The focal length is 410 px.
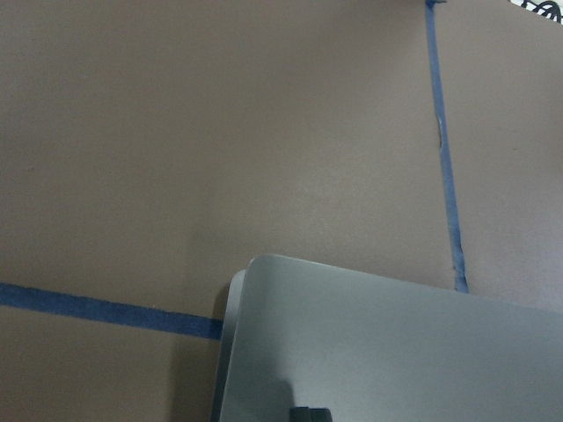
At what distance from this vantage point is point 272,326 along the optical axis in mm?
205

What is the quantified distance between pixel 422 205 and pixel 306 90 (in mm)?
118

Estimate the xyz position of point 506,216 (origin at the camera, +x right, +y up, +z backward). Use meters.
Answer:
(0.172, -0.003, -0.313)

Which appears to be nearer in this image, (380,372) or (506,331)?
(380,372)

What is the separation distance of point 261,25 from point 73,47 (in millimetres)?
135

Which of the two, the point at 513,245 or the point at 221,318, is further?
the point at 513,245

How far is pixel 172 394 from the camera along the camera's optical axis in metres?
0.193

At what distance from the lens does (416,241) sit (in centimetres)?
27.6

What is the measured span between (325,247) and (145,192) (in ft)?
0.364

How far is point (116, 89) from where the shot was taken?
251mm

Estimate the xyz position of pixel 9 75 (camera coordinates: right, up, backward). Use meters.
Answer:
(-0.155, 0.079, -0.232)

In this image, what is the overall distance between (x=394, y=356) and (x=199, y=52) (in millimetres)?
231

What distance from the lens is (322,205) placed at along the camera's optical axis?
264 mm

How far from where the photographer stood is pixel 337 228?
0.260 m

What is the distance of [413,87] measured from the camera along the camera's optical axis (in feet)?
1.116

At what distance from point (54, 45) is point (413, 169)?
253 mm

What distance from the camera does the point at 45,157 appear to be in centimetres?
22.0

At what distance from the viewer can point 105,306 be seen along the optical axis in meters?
0.199

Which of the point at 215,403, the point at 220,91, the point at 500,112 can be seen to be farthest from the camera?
the point at 500,112

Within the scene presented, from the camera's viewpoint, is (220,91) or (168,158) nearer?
(168,158)

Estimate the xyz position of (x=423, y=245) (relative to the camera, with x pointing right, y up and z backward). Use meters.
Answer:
(0.096, -0.022, -0.276)

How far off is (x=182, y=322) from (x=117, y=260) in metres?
0.046

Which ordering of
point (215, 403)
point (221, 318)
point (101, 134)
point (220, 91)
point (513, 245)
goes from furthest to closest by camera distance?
point (513, 245), point (220, 91), point (101, 134), point (221, 318), point (215, 403)
